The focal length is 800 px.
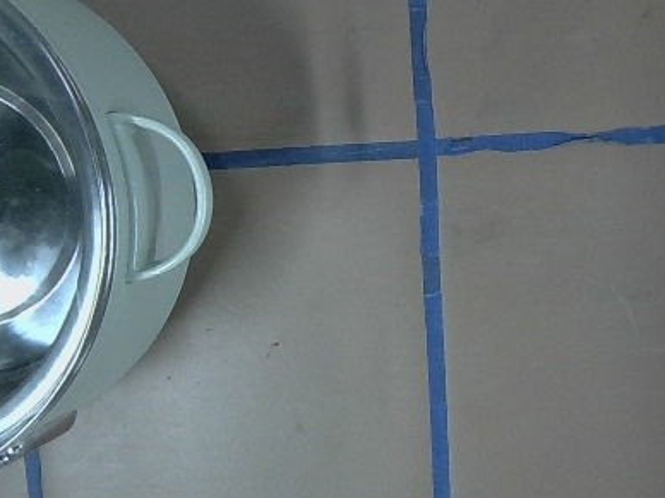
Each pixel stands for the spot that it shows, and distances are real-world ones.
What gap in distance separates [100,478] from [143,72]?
24.2cm

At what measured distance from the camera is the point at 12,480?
0.494 m

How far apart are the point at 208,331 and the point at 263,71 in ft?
0.500

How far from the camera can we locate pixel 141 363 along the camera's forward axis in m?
0.475

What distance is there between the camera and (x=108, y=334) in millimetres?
359

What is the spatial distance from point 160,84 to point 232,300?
5.06 inches

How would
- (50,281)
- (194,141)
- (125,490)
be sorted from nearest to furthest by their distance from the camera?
(50,281)
(194,141)
(125,490)

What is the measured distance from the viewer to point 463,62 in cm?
43.4

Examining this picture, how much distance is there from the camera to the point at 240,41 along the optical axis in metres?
0.446

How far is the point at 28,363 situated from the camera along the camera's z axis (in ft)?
1.360

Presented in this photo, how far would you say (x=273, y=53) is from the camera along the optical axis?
44.5 cm

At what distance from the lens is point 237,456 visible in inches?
18.78

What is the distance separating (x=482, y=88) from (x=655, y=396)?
20.1cm

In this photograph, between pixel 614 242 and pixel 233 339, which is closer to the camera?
pixel 614 242

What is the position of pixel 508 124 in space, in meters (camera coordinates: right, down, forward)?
(0.097, -0.069, 0.436)

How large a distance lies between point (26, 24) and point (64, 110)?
0.037 m

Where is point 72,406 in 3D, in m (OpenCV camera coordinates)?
(-0.117, 0.072, 0.372)

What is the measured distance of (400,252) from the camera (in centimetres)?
45.1

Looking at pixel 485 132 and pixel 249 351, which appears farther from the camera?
pixel 249 351

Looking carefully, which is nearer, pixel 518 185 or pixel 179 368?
pixel 518 185

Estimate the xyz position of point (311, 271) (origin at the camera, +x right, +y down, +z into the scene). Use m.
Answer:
(-0.012, 0.013, 0.458)

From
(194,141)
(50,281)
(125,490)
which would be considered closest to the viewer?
(50,281)

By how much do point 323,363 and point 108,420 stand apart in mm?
132
